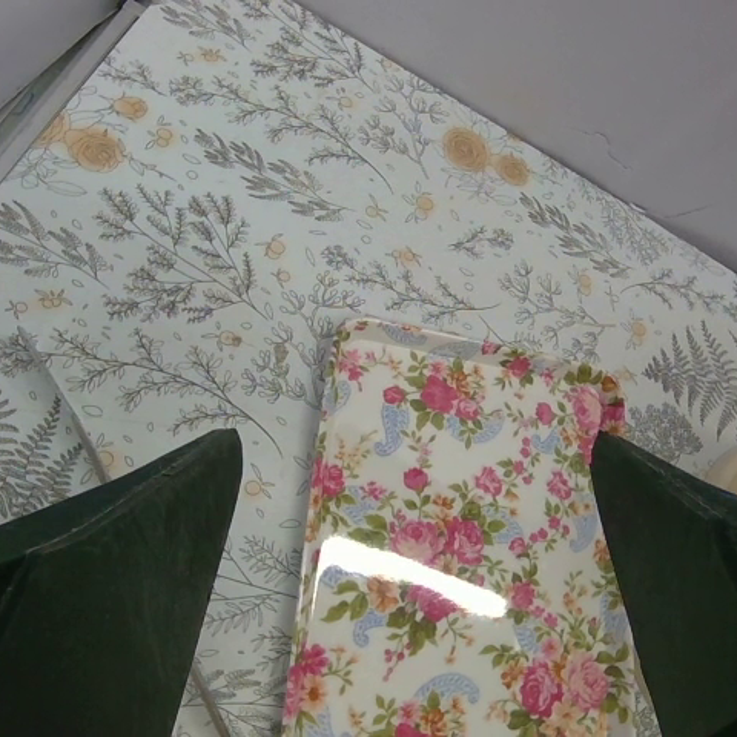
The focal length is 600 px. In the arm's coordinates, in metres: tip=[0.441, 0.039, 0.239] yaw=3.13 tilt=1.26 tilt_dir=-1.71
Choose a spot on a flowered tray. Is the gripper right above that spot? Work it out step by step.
Flowered tray: pixel (459, 605)
Spot straight below the gripper: (276, 531)
Error right in the picture ≈ 0.110 m
Error up in the picture ≈ -0.038 m
Picture right, in the arm's axes = (cos(yaw), sin(yaw)) = (cos(3.13), sin(3.13)) = (-1.000, 0.012)
Picture up, in the arm's axes = (-sin(yaw), cos(yaw)) = (-0.012, -1.000)
Move = error right × picture right + error up × picture up = 0.110 × (-1.000, 0.012) + (-0.038) × (-0.012, -1.000) = (-0.110, 0.039) m
Goal = tip + move = (0.441, 0.039) + (-0.110, 0.039) = (0.331, 0.078) m
Length of the move = √((-0.110)² + 0.039²) = 0.117 m
Lined up (within 0.02 m)? 0.117 ≥ 0.02, so no
